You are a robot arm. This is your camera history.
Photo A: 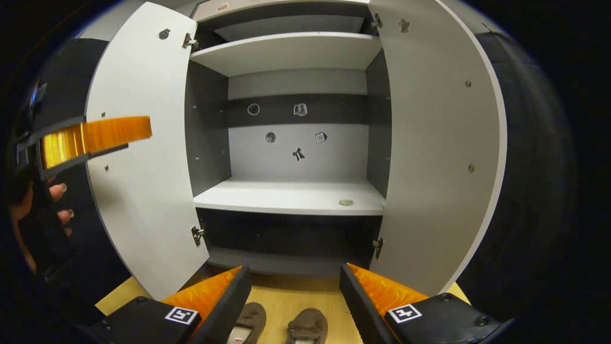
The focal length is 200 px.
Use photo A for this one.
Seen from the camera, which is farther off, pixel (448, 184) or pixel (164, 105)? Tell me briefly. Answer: Pixel (164, 105) is further.
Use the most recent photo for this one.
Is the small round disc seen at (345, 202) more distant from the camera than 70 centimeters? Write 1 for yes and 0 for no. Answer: 0
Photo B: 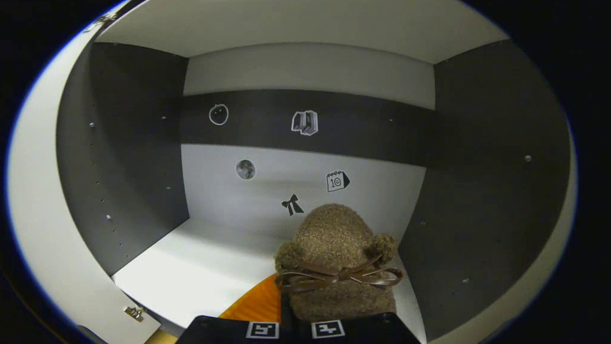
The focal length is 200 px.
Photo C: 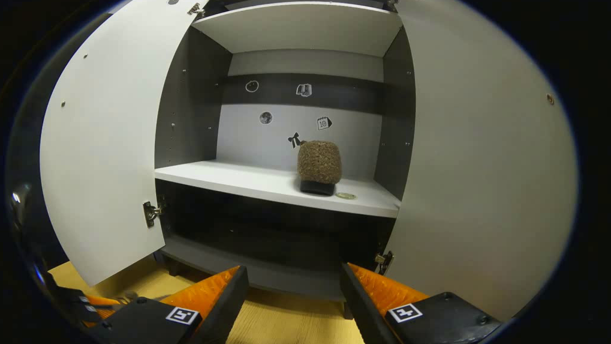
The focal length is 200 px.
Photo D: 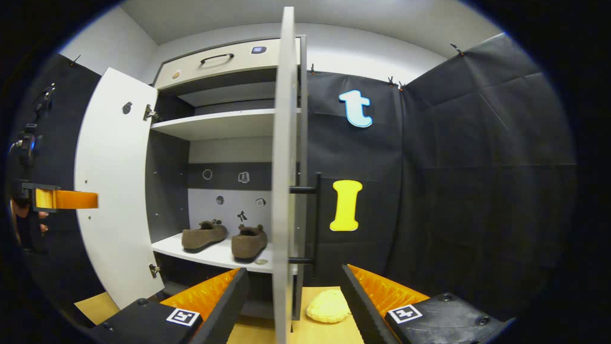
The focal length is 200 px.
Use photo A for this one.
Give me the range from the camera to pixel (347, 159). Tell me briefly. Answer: 65 centimeters from the camera.
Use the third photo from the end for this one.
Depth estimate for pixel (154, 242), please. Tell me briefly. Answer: It's 27 centimeters away.
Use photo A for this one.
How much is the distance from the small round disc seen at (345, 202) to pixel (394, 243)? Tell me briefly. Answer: I get 16 centimeters.
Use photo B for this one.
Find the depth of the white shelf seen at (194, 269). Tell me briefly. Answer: It's roughly 24 centimeters from the lens.
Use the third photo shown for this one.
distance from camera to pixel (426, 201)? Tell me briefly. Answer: I'd estimate 19 centimeters.
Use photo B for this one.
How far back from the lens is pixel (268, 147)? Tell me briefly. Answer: Its depth is about 33 centimeters.
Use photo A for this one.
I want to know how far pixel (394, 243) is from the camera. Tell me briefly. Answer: Roughly 32 centimeters from the viewpoint.
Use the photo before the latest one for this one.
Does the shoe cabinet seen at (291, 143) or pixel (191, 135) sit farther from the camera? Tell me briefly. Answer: It would be the shoe cabinet seen at (291, 143).
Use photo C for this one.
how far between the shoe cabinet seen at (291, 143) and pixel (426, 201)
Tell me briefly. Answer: About 42 centimeters apart.
